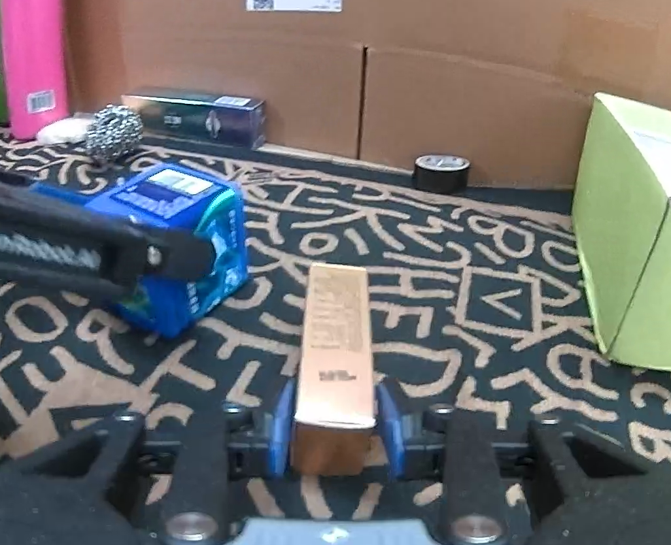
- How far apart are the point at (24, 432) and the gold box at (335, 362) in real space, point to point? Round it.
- The segment joining the point at (24, 432) and the gold box at (335, 362) has a length of 5in.
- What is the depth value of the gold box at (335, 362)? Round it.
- The distance between the lens and the gold box at (335, 362) is 5in.
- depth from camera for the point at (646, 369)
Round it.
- In this image, the depth of the point at (646, 369) is roughly 8in.
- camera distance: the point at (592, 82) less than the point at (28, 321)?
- no
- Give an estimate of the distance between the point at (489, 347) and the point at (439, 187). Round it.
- Going straight from the point at (489, 347) to the point at (439, 187) covers 6in.
